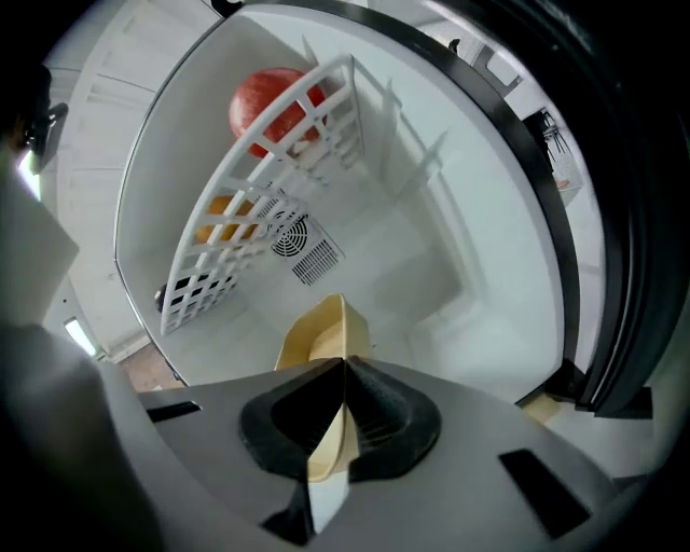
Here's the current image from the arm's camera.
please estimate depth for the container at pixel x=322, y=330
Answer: The container at pixel x=322, y=330 has a depth from the camera of 19.1 centimetres.
